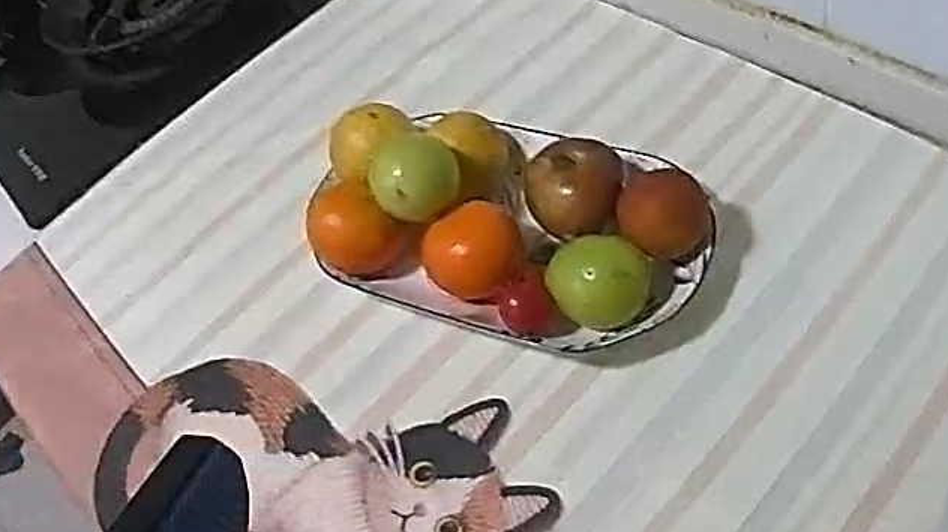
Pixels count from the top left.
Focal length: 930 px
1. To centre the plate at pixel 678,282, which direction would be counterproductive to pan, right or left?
left
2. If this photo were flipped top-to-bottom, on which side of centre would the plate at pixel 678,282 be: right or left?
right
